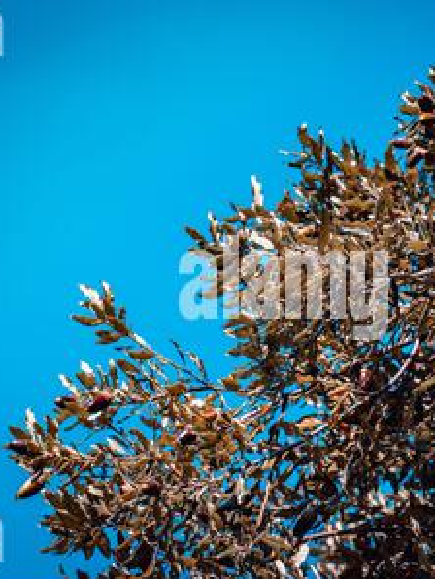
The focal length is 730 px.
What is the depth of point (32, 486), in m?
3.787
